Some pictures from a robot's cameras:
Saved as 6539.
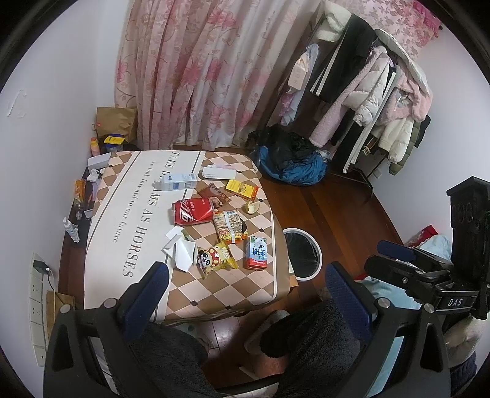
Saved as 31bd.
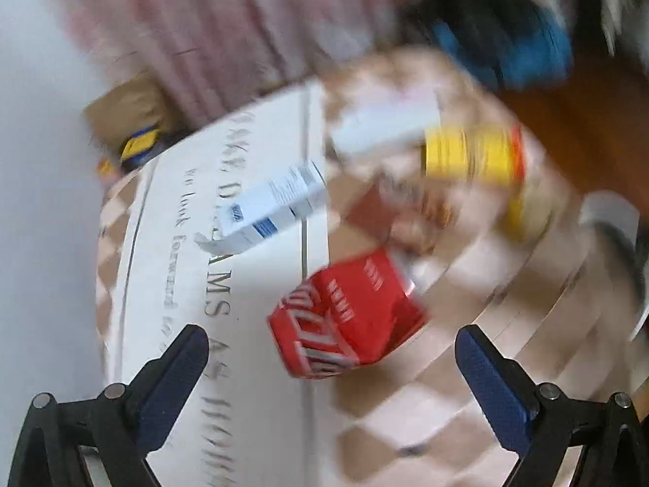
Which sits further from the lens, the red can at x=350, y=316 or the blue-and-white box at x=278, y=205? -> the blue-and-white box
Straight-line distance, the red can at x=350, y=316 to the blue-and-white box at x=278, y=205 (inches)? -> roughly 4.9 inches
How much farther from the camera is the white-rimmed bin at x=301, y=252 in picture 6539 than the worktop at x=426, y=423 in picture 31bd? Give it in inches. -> 26.6 inches
